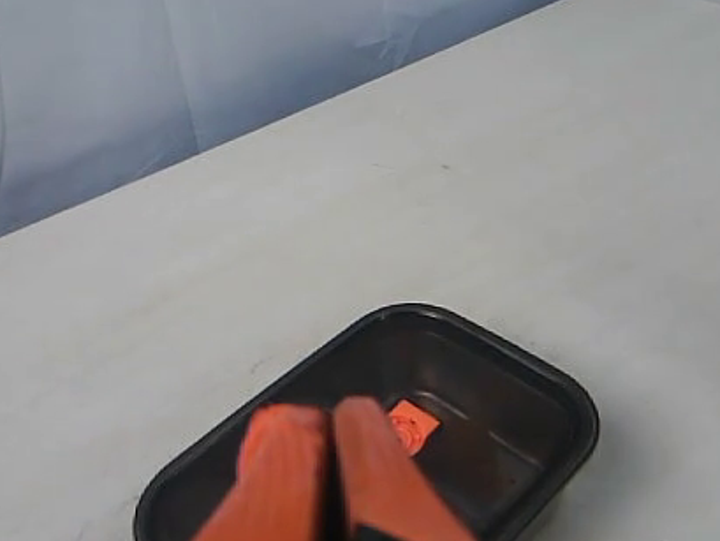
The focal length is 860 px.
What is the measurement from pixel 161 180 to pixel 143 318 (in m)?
0.188

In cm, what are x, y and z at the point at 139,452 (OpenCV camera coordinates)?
(-13.7, 11.3, 53.9)

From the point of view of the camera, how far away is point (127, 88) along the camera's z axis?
0.802 metres

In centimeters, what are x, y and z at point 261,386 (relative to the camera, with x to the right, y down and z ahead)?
(-6.6, 7.7, 57.7)

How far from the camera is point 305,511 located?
0.088 meters

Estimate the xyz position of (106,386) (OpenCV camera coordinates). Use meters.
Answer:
(-0.171, 0.078, 0.583)

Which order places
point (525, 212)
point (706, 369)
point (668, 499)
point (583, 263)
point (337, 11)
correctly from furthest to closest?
point (337, 11) > point (525, 212) > point (583, 263) > point (706, 369) > point (668, 499)

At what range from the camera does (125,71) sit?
793mm

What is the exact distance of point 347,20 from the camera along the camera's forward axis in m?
0.932

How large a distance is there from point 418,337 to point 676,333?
18.9cm

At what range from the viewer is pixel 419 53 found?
40.48 inches

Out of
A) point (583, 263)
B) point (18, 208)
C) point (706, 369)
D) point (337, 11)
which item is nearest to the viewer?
point (706, 369)

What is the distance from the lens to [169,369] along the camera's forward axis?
23.35 inches

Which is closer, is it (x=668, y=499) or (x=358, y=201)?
(x=668, y=499)

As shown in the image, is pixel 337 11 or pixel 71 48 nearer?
pixel 71 48

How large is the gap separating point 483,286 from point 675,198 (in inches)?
7.67

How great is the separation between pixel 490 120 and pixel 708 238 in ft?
0.807

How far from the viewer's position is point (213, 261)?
68.2 cm

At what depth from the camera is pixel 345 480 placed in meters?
0.095

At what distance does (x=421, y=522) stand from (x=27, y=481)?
49.6 centimetres

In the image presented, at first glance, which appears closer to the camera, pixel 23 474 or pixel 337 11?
pixel 23 474

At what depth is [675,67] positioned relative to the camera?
35.61 inches

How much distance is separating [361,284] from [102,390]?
20.2cm
